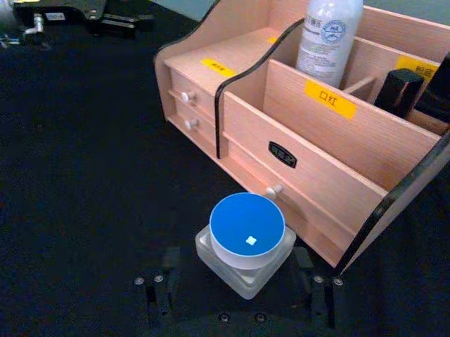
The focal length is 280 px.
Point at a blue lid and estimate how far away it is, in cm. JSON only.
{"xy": [246, 221], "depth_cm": 19.7}
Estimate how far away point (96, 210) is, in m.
0.273
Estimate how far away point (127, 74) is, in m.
0.468
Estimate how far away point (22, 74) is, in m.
0.471
